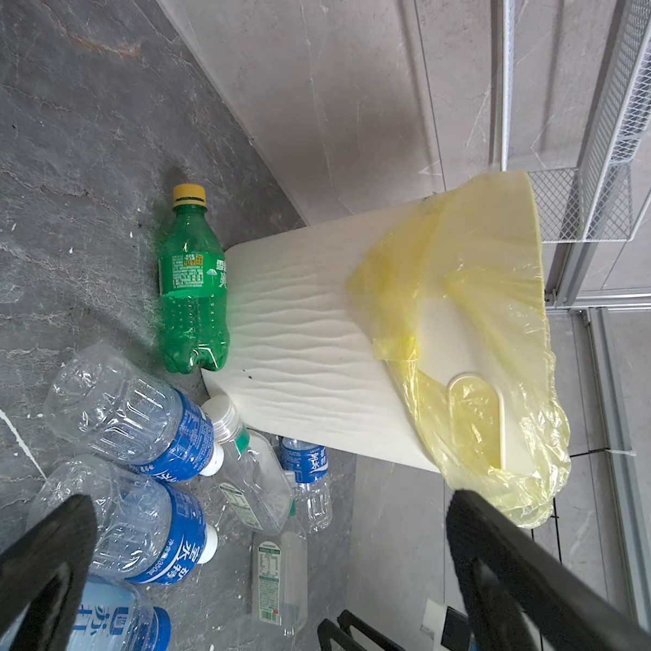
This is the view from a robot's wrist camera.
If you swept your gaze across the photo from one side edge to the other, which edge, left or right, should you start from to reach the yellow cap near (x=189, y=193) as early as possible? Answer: left
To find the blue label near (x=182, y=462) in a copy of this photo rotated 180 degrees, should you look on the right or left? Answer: right
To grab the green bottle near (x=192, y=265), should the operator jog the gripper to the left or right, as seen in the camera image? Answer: left
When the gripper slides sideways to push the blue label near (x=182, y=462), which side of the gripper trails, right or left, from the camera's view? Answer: right
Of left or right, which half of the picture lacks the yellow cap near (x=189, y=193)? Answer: right
